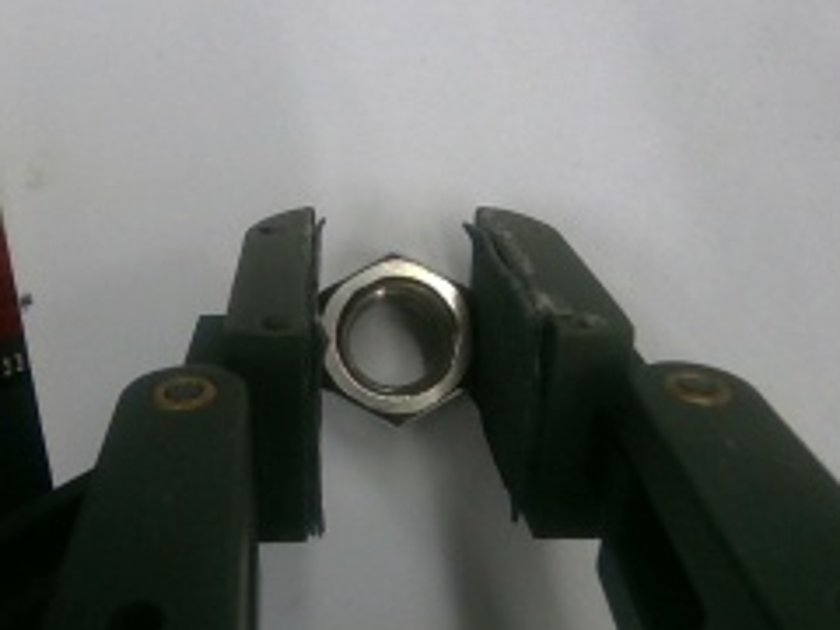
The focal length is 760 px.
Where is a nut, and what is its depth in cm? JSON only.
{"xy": [397, 281], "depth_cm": 9.2}
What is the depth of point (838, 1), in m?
0.112
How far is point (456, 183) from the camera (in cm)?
11.3
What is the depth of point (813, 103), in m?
0.110
